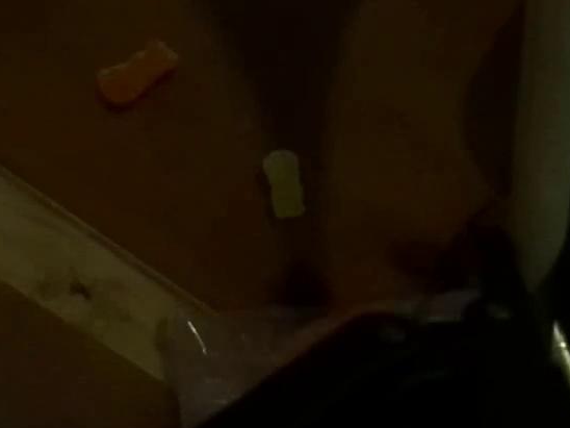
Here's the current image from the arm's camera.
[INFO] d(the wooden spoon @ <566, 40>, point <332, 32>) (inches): 5.2
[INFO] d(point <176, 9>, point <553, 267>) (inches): 6.2
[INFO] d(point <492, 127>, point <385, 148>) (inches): 1.5
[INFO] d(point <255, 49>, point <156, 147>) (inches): 2.1
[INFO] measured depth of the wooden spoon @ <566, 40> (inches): 4.7
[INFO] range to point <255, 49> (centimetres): 25.3
